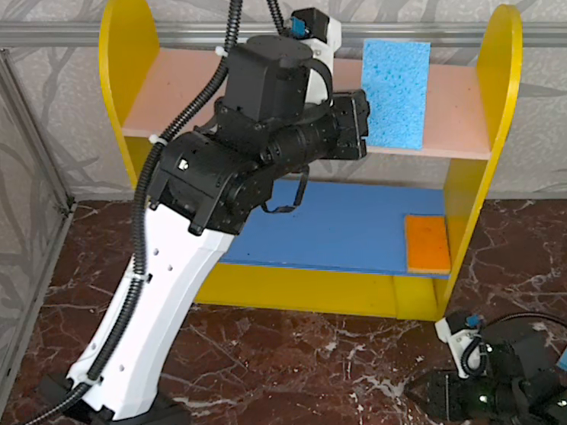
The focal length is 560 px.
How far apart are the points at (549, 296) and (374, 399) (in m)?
0.409
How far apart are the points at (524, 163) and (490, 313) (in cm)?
37.4
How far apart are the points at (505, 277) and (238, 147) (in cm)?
78.7
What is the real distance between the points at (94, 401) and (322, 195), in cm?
28.6
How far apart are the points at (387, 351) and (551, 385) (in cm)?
36.6
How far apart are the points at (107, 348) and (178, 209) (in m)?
0.131
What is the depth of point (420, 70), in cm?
64.3
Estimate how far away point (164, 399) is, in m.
0.537
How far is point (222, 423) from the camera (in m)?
0.914
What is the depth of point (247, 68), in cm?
44.0
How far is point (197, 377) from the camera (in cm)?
96.3
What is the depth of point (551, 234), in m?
1.180
